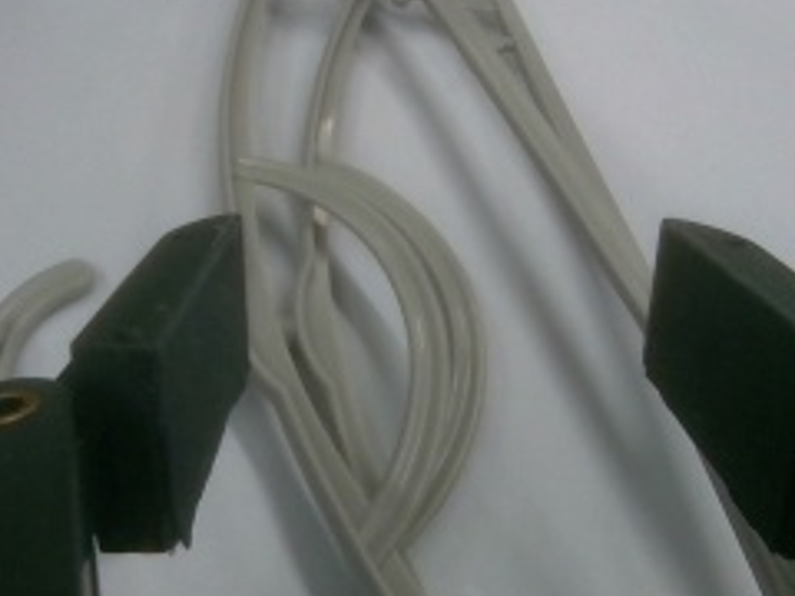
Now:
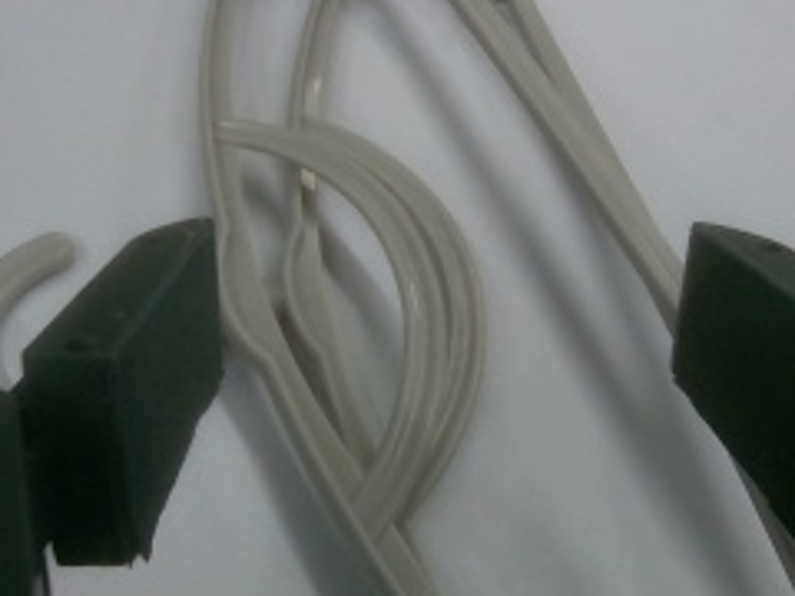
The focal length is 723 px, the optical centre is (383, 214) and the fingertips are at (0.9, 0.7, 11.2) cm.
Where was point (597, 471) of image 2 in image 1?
[590, 505]
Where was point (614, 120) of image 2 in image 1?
[612, 168]
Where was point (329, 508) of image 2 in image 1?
[336, 534]
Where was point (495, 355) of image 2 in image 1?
[494, 391]
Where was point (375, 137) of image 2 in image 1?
[385, 177]
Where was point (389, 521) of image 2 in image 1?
[392, 547]
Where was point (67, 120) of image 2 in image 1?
[90, 151]
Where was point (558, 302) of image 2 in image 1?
[554, 341]
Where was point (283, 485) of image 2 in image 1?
[290, 515]
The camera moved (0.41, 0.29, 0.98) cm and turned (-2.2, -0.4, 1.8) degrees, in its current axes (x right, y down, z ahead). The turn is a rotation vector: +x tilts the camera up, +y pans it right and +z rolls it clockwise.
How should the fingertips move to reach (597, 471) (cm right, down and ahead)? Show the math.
Match in image 1: (590, 505)
Lens distortion: small
Without the rotation = (590, 505) rotated by (2.2, 0.4, -1.8) degrees = (601, 467)
Parallax in x = 601 - 597 = 4 px, too small to triangulate
Estimated depth ≈ 18.0 cm
Right of the camera = (x - centre x) × depth / focal length = (597 - 383) × 18.0 / 723 = 5.3 cm
Down from the camera = (y - centre y) × depth / focal length = (471 - 214) × 18.0 / 723 = 6.4 cm
Offset = (right, down, depth) - fingertips = (5.3, 6.4, 18.0) - (0.9, 0.7, 11.2) = (4.4, 5.7, 6.8) cm
Between the fingers? no
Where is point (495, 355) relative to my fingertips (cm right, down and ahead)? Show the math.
Match in image 1: (494, 391)
Lens distortion: small
Without the rotation = (494, 391) rotated by (2.2, 0.4, -1.8) degrees = (503, 358)
Parallax in x = 503 - 495 = 8 px, too small to triangulate
Estimated depth ≈ 19.6 cm
Right of the camera = (x - centre x) × depth / focal length = (495 - 383) × 19.6 / 723 = 3.0 cm
Down from the camera = (y - centre y) × depth / focal length = (355 - 214) × 19.6 / 723 = 3.8 cm
Offset = (right, down, depth) - fingertips = (3.0, 3.8, 19.6) - (0.9, 0.7, 11.2) = (2.1, 3.1, 8.4) cm
Between the fingers? no
